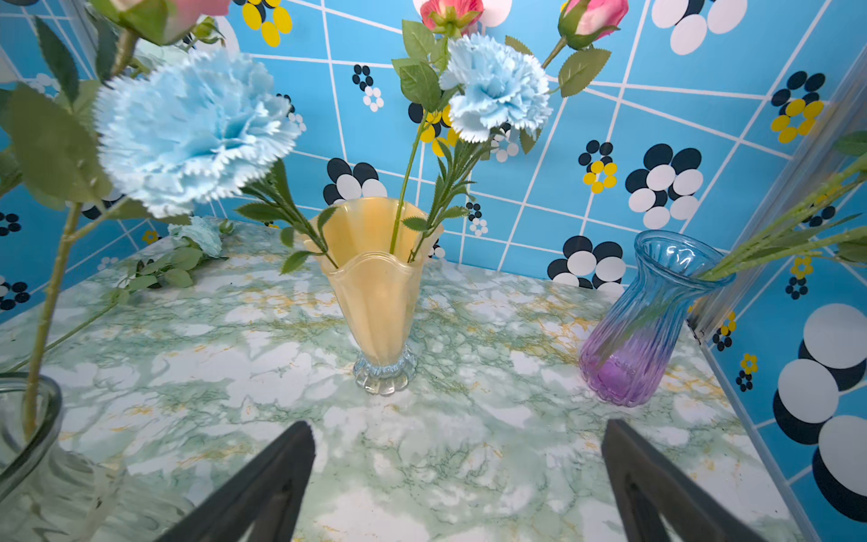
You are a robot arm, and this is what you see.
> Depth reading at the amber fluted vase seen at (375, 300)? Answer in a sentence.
It's roughly 316mm from the lens.
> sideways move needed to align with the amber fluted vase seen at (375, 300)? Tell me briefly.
Around 79mm left.
